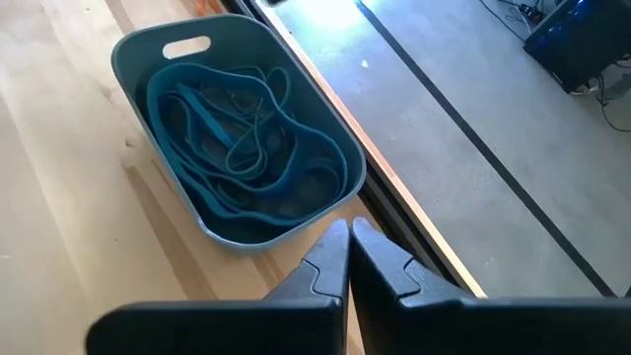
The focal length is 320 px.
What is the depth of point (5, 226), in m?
0.178
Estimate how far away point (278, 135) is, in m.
0.221
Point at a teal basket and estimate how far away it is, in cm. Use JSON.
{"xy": [246, 47], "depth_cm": 23.4}
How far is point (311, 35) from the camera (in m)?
1.656
